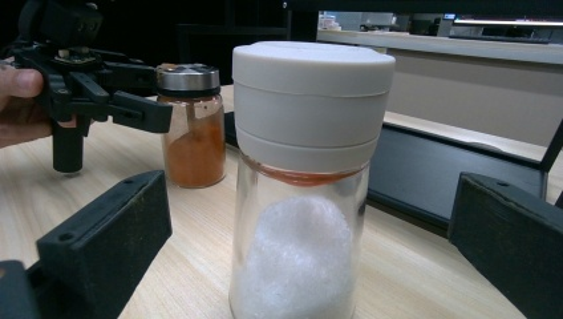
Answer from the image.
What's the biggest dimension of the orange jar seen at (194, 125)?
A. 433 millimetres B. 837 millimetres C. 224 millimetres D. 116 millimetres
D
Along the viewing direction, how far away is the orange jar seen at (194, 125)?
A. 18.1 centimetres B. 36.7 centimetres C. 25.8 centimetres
C
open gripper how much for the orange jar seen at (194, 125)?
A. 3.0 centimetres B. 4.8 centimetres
B
